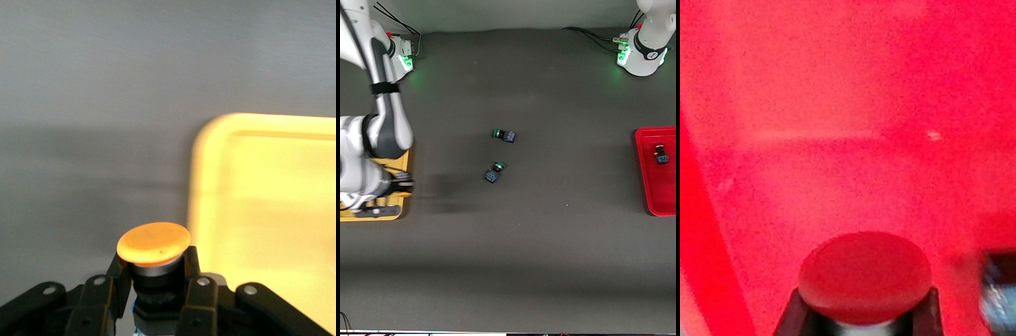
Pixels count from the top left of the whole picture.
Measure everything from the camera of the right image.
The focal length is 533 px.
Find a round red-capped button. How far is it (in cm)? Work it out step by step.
Position in the image: (864, 277)
Edges: (798, 279), (931, 279)
Size in the image = 931 - 798 = 133 px
Actual size ≈ 3.8 cm
Distance from the camera = focal length × actual size / size in the image = 533 × 3.8 / 133 = 15.2 cm
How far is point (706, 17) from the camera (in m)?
0.225
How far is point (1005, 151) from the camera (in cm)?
25.1
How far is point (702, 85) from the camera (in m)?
0.243
